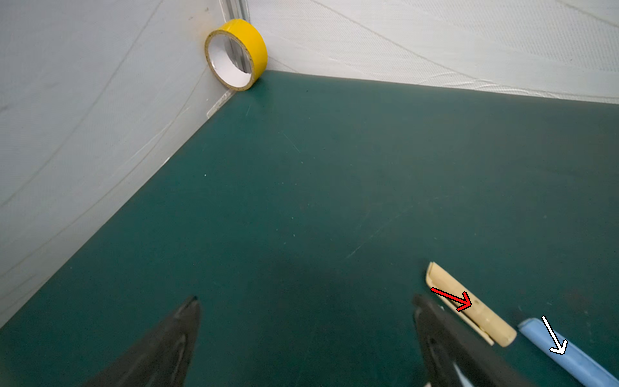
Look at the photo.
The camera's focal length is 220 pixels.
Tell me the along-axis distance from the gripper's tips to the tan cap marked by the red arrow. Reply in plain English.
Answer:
The approach-axis offset between the TCP and the tan cap marked by the red arrow is 37 millimetres.
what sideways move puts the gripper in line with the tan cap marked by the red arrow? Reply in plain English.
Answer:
The off-center distance of the tan cap marked by the red arrow from the gripper centerline is 115 millimetres right.
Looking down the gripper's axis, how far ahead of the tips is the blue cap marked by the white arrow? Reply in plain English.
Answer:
The forward offset of the blue cap marked by the white arrow from the gripper's fingertips along the approach axis is 12 millimetres.
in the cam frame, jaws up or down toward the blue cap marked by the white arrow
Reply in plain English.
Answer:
In the gripper's camera frame, the direction toward the blue cap marked by the white arrow is down.
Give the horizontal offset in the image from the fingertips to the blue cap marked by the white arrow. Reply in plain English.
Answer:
The off-center distance of the blue cap marked by the white arrow from the gripper centerline is 156 millimetres right.
